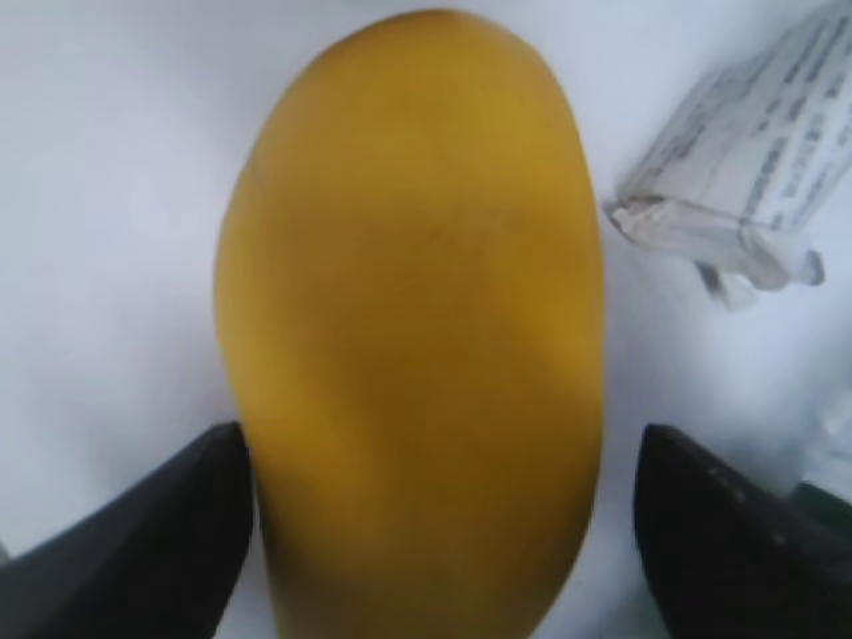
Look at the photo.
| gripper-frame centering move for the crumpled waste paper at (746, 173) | Right 54 mm, up 51 mm. |
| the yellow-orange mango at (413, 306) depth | 83 mm. |
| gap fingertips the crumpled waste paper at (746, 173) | 76 mm. |
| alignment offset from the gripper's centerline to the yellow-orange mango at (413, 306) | Left 4 mm, up 42 mm. |
